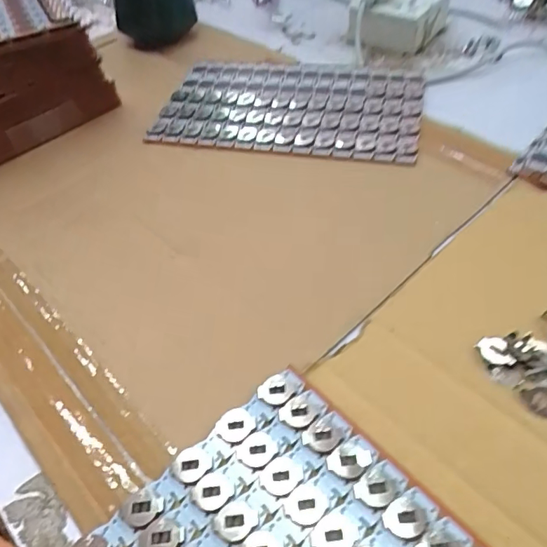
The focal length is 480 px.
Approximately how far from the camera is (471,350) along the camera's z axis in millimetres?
287

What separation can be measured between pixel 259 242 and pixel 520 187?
0.213 metres

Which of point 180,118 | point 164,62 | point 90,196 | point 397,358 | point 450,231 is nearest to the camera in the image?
point 397,358

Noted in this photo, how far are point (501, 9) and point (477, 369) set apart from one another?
58.9cm

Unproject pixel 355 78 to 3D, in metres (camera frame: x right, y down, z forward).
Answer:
(0.086, -0.203, 0.505)

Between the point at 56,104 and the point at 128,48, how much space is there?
0.662ft

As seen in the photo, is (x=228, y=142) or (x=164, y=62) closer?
(x=228, y=142)

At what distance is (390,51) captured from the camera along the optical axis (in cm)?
53.5

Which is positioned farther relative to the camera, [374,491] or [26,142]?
[26,142]

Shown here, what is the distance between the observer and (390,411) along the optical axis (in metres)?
0.265

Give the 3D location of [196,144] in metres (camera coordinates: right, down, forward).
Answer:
(-0.071, -0.119, 0.448)

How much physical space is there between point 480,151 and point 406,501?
30.1 centimetres

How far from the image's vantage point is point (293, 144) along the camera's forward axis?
1.426 ft

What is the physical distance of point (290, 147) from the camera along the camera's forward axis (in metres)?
0.435

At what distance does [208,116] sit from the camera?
1.582ft

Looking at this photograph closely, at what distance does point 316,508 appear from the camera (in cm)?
23.2

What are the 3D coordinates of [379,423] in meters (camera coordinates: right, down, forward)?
(0.057, 0.081, 0.260)

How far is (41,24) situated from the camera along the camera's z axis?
414 millimetres

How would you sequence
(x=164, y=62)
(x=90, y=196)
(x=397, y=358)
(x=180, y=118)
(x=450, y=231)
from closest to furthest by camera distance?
(x=397, y=358)
(x=450, y=231)
(x=90, y=196)
(x=180, y=118)
(x=164, y=62)

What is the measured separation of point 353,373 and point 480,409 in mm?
71

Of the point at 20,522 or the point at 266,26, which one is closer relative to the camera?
the point at 20,522

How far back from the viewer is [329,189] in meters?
0.402

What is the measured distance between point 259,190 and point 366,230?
4.26 inches
